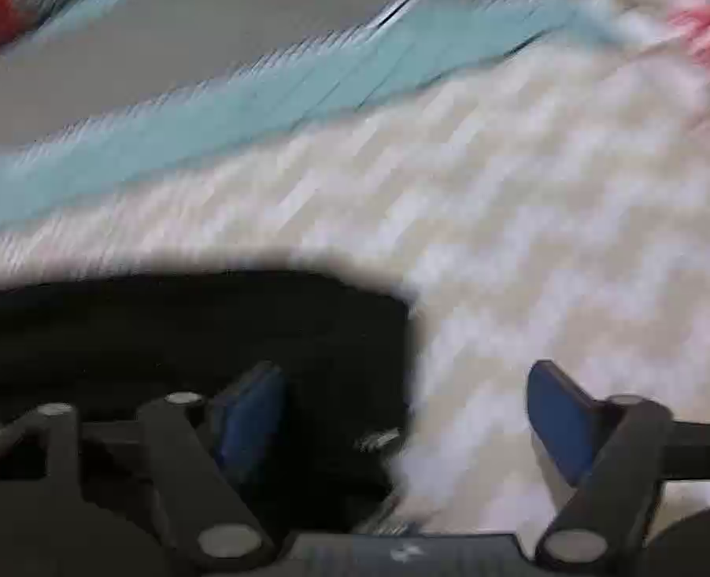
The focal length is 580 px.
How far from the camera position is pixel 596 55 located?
0.266 metres

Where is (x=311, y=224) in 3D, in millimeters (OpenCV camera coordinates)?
(-19, -27, 247)

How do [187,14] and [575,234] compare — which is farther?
[187,14]

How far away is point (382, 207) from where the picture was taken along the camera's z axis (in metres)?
0.242

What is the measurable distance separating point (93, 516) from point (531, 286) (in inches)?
6.70

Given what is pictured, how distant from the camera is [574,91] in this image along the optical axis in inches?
9.99

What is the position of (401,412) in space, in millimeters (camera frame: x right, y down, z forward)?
(14, 39, 179)

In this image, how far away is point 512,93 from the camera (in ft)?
0.860

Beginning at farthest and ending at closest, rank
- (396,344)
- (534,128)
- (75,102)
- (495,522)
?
(75,102) > (534,128) > (396,344) > (495,522)

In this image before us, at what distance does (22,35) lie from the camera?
0.528 metres

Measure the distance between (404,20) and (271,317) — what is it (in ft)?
0.744

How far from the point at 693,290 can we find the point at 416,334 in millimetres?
100

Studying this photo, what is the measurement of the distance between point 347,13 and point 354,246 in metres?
0.209

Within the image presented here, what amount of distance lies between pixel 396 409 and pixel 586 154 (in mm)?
137

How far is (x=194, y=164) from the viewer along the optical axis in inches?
11.75

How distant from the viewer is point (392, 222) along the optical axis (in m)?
0.235

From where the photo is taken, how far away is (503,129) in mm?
250

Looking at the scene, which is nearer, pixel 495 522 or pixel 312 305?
pixel 495 522

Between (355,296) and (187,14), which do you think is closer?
(355,296)

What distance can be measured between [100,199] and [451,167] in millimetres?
193

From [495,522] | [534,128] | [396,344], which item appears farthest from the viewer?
[534,128]

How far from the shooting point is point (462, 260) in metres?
0.215

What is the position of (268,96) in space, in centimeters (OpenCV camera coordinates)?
(-5.1, -10.9, 32.1)
